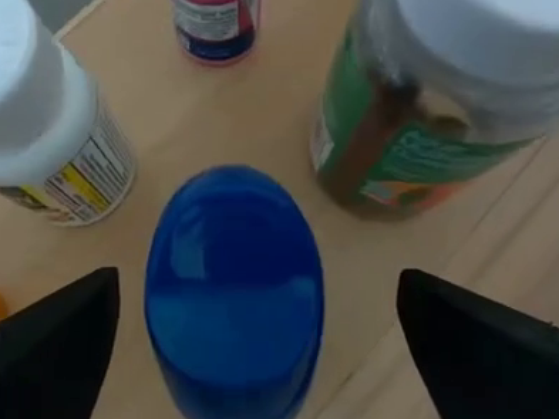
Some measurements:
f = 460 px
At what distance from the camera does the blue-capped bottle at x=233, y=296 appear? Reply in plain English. 9.5 centimetres from the camera.
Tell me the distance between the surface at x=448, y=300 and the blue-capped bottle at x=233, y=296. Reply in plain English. About 4.2 centimetres apart.
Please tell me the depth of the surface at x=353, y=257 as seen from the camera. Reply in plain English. Around 19.4 centimetres.
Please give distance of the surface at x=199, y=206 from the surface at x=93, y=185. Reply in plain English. About 7.9 centimetres.
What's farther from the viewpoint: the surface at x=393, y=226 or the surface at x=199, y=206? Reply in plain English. It would be the surface at x=393, y=226.
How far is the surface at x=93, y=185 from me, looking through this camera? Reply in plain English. Roughly 16.1 centimetres.
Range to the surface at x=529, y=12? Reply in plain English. Somewhere near 8.9 centimetres.
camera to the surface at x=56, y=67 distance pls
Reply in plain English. 12.2 centimetres.
